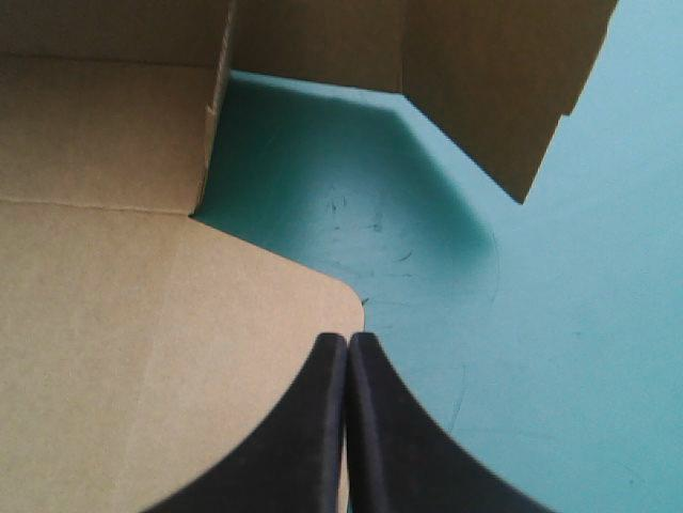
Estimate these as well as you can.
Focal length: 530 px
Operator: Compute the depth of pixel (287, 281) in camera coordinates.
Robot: ~0.238 meters
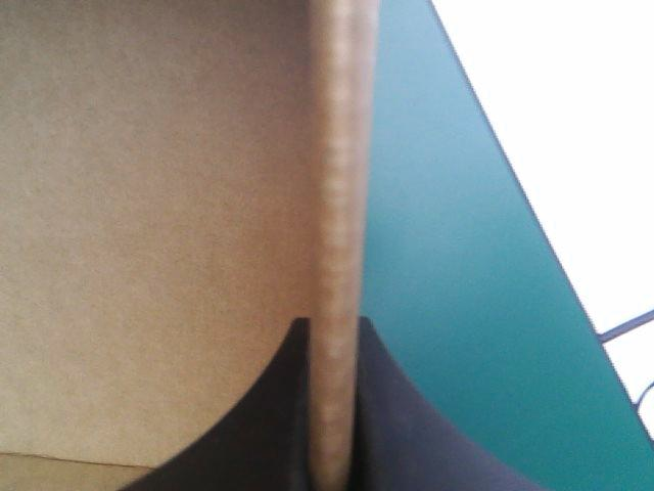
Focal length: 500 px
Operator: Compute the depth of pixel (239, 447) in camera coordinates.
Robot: ~0.068 meters
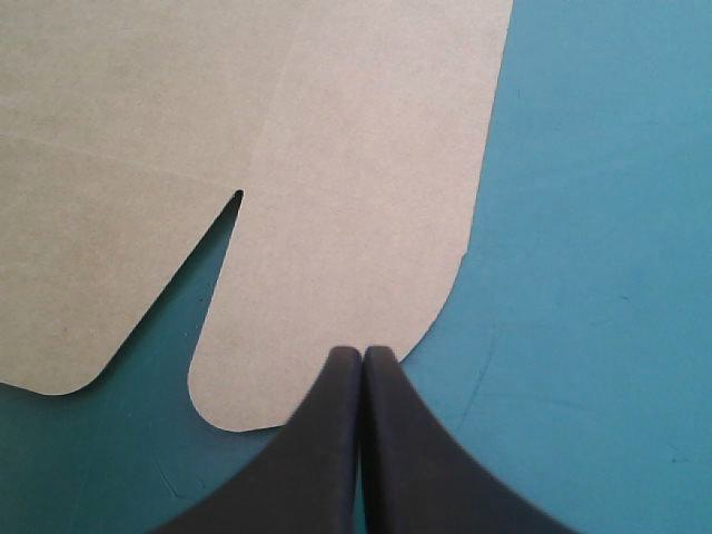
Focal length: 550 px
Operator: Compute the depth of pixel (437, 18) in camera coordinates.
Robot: ~0.273 meters
